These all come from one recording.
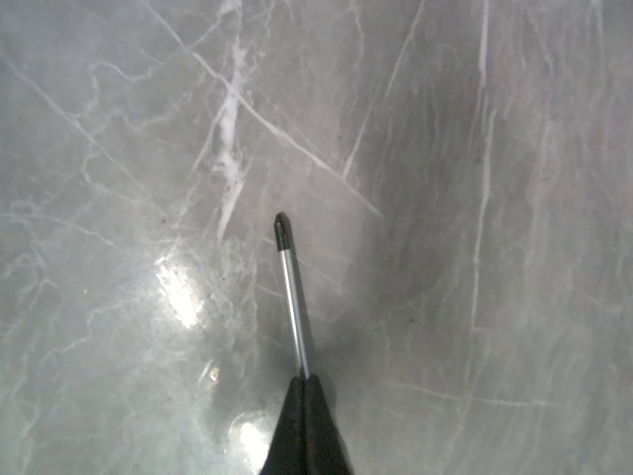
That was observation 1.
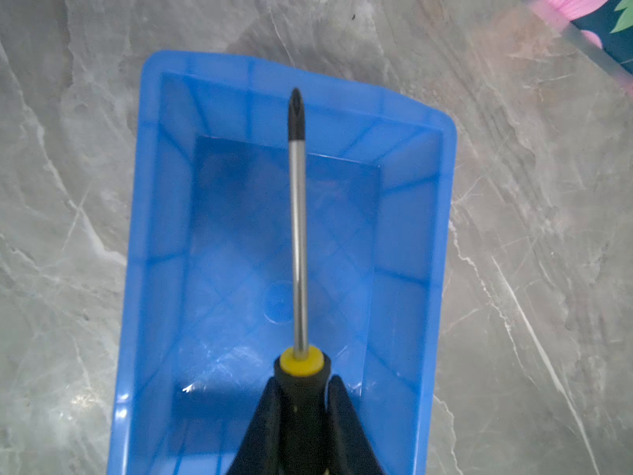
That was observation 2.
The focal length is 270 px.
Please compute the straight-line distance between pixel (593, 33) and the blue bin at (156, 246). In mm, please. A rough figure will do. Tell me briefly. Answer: Roughly 351 mm in a straight line.
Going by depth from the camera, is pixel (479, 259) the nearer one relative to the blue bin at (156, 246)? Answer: No
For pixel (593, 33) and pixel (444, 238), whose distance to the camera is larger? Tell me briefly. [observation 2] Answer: The farther one is pixel (593, 33).
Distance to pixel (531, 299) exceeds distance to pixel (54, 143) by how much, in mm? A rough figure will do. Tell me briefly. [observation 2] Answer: Just about 73 mm.
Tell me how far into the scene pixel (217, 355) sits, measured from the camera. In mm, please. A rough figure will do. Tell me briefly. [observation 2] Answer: Close to 158 mm.
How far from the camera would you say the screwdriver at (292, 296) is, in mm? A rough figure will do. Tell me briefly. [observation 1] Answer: Around 100 mm.
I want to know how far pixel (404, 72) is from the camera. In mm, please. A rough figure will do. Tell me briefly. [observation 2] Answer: It's about 187 mm away.
